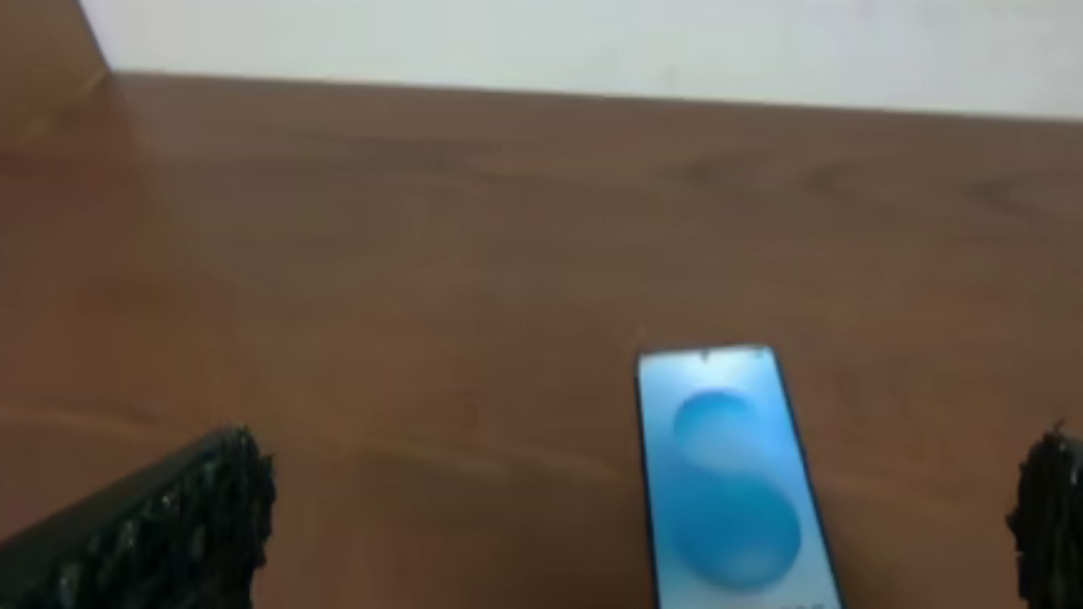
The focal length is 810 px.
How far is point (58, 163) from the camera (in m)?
0.60
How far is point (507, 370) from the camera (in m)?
0.43
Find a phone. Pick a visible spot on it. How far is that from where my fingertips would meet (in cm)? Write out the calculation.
Where the fingertips would meet: at (641, 475), depth ≈ 9.5 cm
Phone: at (747, 585), depth ≈ 33.0 cm
Forward = object depth - fingertip depth = 33.0 - 9.5 = 23.5 cm
Right of the fingertips ≈ 4.1 cm
Down from the fingertips ≈ 12.9 cm
Distance = √(forward² + right² + down²) = √(23.5² + 4.1² + 12.9²) = 27.1 cm
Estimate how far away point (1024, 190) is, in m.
0.55
